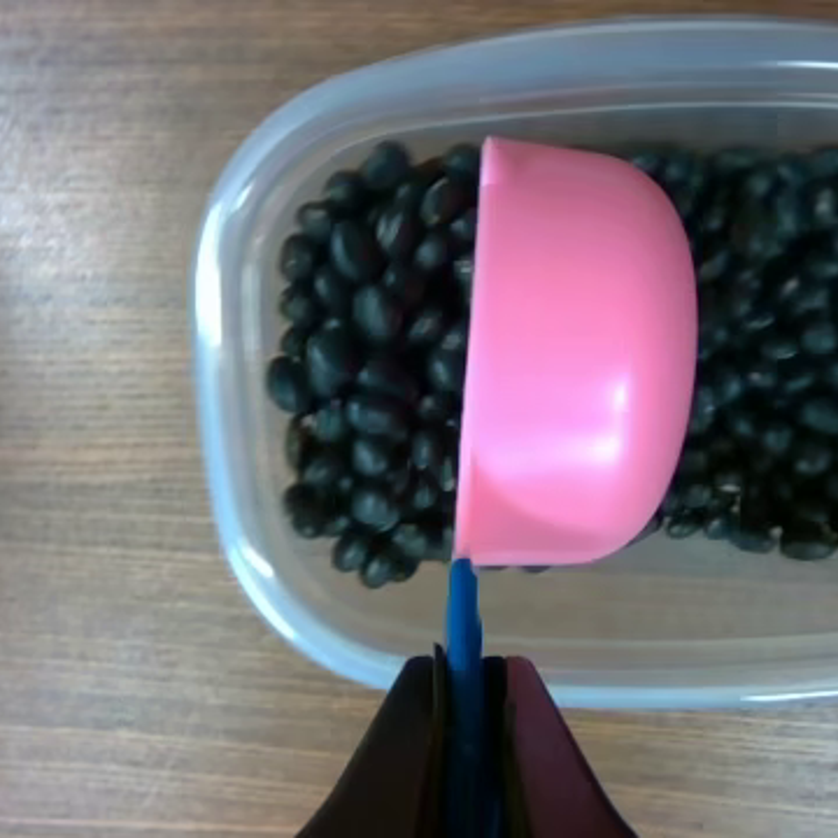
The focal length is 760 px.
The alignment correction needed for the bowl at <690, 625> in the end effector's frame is 2 inches to the right and 3 inches down.
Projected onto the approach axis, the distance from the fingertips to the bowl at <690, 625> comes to 4 inches.
